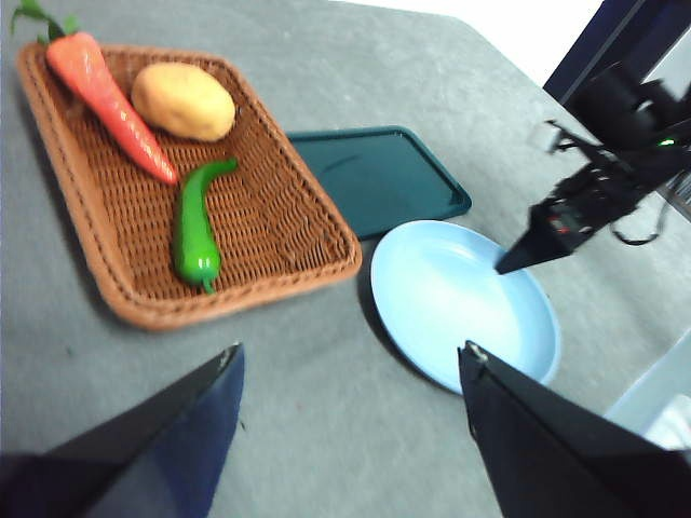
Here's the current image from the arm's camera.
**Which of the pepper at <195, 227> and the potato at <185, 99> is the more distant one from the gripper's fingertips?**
The potato.

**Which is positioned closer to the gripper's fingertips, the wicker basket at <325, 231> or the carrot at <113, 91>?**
The wicker basket.

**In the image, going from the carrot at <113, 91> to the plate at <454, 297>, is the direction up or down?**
Down.

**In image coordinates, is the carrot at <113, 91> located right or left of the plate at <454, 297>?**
Left.

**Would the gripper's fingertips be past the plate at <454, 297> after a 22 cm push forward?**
Nope.

